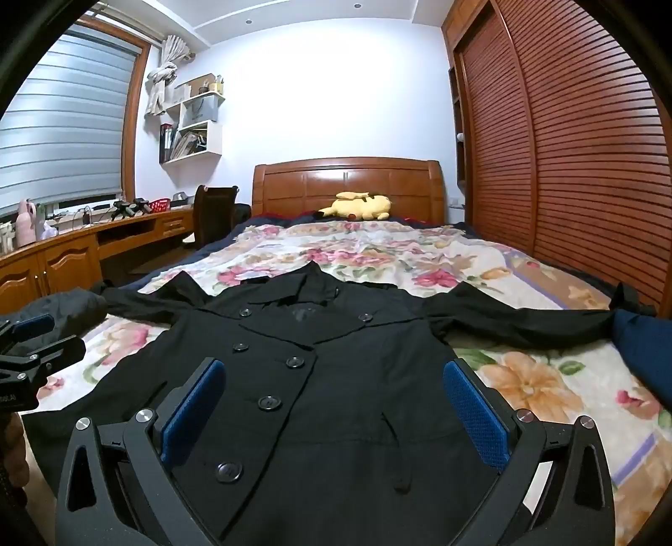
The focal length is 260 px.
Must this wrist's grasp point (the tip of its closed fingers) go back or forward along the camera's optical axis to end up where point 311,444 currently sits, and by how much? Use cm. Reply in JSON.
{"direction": "forward", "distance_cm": 6.1}

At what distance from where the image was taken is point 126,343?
1.142 ft

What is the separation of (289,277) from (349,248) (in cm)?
52.9

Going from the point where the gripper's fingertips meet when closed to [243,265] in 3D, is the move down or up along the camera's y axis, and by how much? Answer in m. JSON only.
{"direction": "up", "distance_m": 0.104}

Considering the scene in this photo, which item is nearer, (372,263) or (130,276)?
(372,263)

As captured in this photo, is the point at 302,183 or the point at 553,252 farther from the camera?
the point at 302,183

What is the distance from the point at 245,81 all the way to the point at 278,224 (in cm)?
137.9

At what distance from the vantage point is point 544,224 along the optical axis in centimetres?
69.3

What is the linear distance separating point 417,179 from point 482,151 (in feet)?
1.88

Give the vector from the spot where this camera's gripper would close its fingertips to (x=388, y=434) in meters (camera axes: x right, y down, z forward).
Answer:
(0.047, 0.091, 0.065)

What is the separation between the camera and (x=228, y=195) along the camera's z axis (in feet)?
4.68

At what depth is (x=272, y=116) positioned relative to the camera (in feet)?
5.57

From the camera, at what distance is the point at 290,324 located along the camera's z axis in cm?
41.7

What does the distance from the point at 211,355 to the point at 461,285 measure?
1.367 ft

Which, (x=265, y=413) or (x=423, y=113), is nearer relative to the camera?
(x=265, y=413)

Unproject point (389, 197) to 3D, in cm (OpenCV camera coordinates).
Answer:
(39.5, -61.2, 169.7)

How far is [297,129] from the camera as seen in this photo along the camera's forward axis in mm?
1719

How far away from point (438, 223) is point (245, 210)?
140.2 cm

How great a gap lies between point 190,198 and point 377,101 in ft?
5.67

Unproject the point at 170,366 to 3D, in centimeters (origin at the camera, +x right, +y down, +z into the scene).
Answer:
(-21.5, 10.7, 28.8)

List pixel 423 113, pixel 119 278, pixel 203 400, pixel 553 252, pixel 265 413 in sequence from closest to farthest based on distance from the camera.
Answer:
pixel 203 400, pixel 265 413, pixel 553 252, pixel 119 278, pixel 423 113

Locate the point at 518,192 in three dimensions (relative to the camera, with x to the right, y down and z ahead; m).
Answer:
(0.798, -0.400, 0.858)

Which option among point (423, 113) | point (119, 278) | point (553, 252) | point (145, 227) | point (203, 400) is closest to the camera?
point (203, 400)

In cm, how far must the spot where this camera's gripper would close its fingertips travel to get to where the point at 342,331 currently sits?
26.6

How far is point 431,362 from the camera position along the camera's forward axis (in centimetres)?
29.2

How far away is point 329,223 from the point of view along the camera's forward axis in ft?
5.00

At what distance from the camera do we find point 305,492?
0.14m
